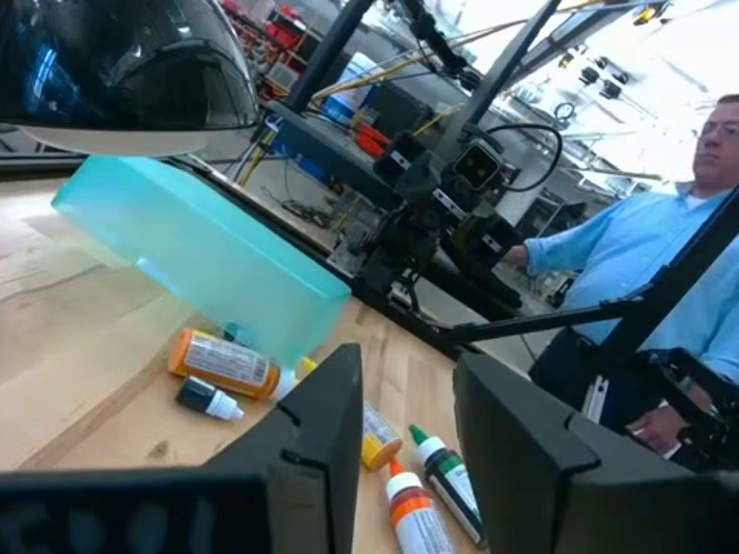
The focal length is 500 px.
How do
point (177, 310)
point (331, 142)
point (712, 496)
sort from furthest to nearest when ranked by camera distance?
point (331, 142) → point (177, 310) → point (712, 496)

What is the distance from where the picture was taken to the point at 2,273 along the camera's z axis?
29.9 centimetres

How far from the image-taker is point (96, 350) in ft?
0.960

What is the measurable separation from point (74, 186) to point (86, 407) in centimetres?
22.9

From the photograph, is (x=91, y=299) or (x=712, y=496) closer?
(x=712, y=496)

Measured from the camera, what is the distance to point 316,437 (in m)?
0.066

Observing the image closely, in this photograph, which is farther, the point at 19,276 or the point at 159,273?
the point at 159,273

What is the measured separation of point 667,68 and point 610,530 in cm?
417.1

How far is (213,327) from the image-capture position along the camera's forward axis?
0.376 meters

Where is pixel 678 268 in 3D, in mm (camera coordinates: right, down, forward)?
(386, -11, 618)

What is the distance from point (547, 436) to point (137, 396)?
269mm

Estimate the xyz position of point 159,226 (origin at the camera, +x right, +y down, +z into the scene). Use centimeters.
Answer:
(-16.9, -4.0, 40.1)

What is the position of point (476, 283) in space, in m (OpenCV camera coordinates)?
(0.162, 0.011, 0.756)

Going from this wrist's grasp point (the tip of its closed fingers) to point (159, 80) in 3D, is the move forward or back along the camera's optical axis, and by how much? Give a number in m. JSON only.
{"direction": "forward", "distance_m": 0.108}

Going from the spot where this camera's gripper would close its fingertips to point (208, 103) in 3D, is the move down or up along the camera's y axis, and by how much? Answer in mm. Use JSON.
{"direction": "up", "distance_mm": 101}

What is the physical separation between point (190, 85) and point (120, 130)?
0.038 meters

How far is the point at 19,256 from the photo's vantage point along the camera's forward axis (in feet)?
1.048

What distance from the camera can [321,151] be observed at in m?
0.739

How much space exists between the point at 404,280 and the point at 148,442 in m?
0.482

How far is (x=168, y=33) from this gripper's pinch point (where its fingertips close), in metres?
0.197

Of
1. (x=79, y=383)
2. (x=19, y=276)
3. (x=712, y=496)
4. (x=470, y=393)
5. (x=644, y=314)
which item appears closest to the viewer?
(x=712, y=496)

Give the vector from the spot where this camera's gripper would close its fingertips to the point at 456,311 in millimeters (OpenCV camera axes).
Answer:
(117, 31, 623)

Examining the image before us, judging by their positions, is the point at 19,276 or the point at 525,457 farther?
the point at 19,276

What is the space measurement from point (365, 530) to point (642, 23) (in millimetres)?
3922

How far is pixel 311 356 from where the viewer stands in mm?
418

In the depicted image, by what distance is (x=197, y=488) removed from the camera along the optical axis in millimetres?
35

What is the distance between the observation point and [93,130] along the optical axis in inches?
8.15
